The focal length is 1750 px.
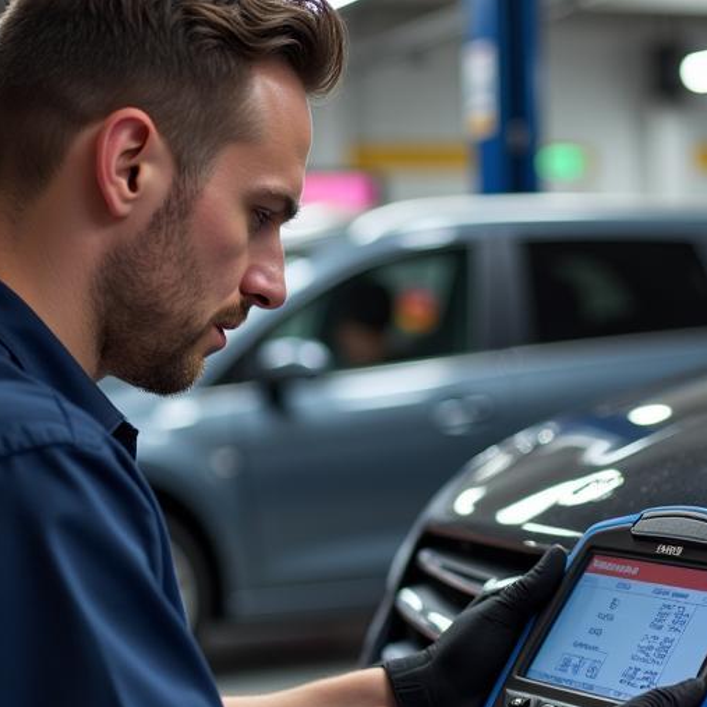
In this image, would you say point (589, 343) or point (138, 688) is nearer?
point (138, 688)

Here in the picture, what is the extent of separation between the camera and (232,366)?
570 cm

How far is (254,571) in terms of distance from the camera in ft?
18.5

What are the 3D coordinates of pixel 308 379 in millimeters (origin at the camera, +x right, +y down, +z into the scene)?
(-145, 87, 5716)

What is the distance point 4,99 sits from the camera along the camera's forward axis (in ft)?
4.21

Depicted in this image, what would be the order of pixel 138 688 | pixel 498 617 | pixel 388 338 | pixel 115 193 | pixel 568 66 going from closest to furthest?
pixel 138 688 → pixel 115 193 → pixel 498 617 → pixel 388 338 → pixel 568 66

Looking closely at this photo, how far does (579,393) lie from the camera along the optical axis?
5917mm

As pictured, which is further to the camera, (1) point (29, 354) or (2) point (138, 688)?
(1) point (29, 354)

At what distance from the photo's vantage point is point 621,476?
5.95 ft

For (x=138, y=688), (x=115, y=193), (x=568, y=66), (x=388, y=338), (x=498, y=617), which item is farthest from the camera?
(x=568, y=66)

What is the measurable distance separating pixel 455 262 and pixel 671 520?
4.52 meters

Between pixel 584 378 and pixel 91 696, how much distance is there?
5.03 metres

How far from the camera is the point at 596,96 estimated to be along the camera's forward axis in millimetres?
18946

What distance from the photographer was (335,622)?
6.80 m

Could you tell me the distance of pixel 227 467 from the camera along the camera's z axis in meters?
5.61

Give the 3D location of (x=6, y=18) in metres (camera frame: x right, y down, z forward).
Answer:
(-0.26, -0.25, 1.34)

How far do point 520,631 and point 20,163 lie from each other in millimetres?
698

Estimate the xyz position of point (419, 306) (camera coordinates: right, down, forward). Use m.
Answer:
(0.22, -0.16, 5.94)

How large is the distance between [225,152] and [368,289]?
458 centimetres

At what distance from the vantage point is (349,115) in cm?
1842

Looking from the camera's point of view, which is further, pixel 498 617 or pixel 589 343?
pixel 589 343

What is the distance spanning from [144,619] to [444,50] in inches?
707

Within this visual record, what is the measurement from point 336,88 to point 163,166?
0.27 metres
